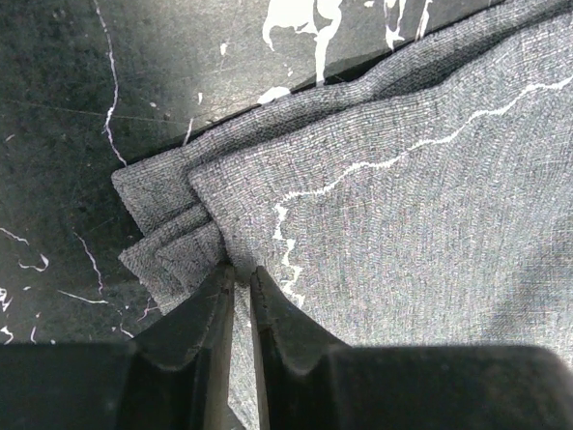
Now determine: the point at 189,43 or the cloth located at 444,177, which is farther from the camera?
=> The cloth located at 444,177 is further away.
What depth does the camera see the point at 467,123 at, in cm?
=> 14.3 cm.
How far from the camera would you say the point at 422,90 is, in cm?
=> Roughly 13.1 cm from the viewpoint.
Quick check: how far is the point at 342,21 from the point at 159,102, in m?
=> My estimate is 0.056 m.
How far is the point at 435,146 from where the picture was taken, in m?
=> It's 0.143 m away.
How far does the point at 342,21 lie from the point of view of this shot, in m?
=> Approximately 0.120 m.
